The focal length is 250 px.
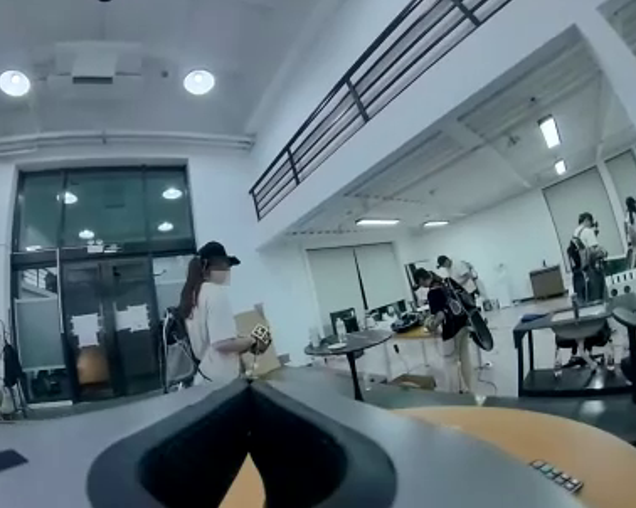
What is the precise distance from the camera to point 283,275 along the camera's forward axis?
4.908m

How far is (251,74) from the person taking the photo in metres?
4.070

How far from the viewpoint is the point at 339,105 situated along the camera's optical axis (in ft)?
9.548

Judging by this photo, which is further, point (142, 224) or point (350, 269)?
point (350, 269)

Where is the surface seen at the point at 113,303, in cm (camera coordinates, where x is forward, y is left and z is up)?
(329.1, 331.9, -85.3)

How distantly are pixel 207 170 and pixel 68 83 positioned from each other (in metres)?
2.976

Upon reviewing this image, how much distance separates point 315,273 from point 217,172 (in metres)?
2.898

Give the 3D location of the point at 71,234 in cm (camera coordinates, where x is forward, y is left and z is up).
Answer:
(306.5, 415.0, 33.9)

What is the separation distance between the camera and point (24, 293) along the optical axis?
7.869 feet

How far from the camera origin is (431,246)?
6504 mm

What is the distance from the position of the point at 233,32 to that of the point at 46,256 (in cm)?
489.4

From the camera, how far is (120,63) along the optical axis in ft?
8.324

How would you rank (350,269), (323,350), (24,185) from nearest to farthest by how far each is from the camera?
(323,350)
(24,185)
(350,269)

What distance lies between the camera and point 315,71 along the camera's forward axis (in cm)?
327.4

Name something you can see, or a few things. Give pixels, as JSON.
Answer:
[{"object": "table", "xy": [598, 468]}]

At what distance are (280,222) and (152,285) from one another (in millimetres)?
2475

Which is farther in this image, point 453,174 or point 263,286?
point 263,286

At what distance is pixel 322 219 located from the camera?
4434 millimetres
